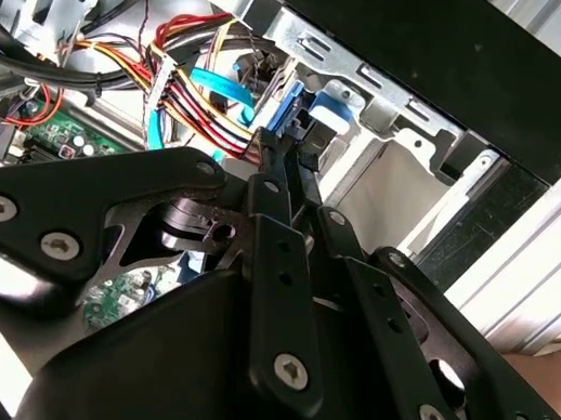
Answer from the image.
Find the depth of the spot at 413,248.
18.4 centimeters.

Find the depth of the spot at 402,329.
8.8 centimeters.

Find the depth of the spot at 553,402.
40.5 centimeters.

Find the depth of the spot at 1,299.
6.4 centimeters.

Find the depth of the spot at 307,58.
15.1 centimeters.

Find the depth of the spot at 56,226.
7.0 centimeters.

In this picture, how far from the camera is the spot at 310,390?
6.4 centimeters.

